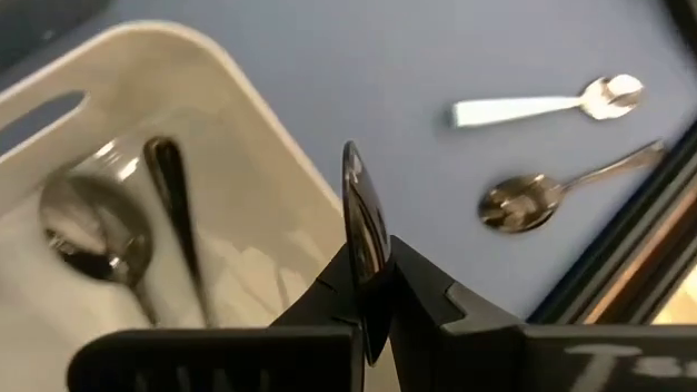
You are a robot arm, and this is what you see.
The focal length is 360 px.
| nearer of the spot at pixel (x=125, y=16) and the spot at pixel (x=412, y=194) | The spot at pixel (x=125, y=16). |
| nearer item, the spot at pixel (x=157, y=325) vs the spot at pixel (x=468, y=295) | The spot at pixel (x=468, y=295). |
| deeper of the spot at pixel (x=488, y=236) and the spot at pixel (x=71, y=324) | The spot at pixel (x=488, y=236). |
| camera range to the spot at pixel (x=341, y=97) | 0.208 meters. |
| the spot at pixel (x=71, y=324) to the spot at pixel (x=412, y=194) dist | 0.191 meters. |
